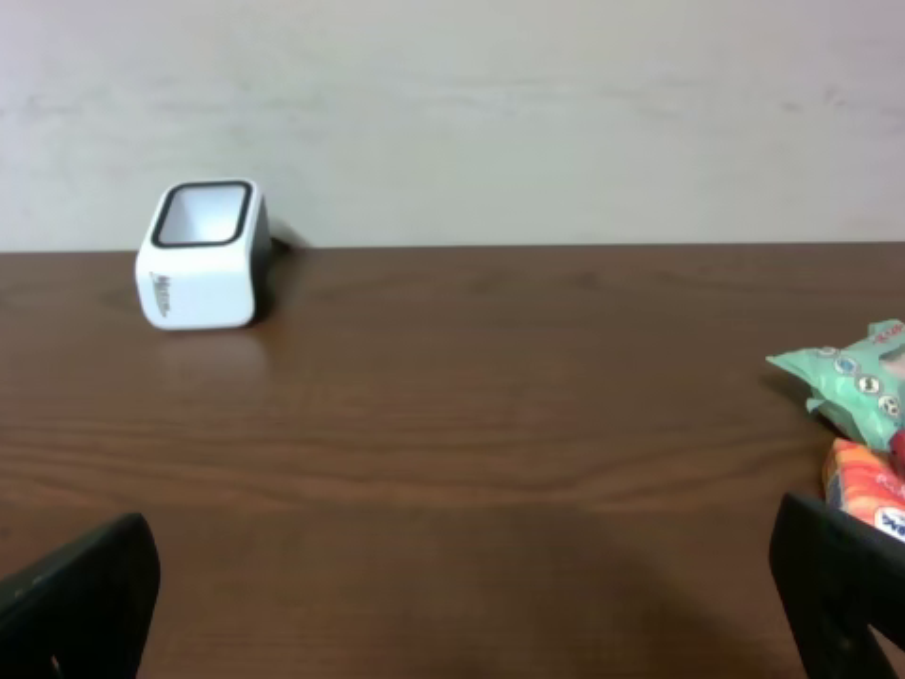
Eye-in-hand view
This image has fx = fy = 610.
I need the distance between the fingertips and the small orange pack. [centimeters] about 25.4 centimeters
